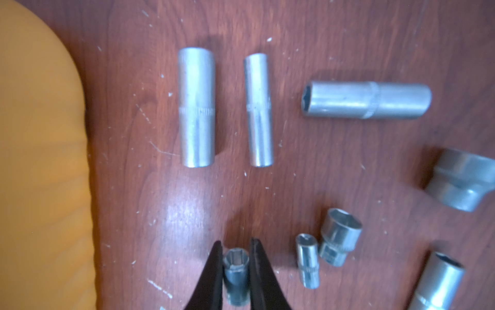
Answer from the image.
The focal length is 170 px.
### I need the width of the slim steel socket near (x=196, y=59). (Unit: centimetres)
roughly 1.6 cm

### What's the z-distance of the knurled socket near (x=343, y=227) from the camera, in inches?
roughly 3.2 in

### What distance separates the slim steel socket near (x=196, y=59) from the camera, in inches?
roughly 2.8 in

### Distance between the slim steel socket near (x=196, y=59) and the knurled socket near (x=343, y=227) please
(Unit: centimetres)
roughly 9.5 cm

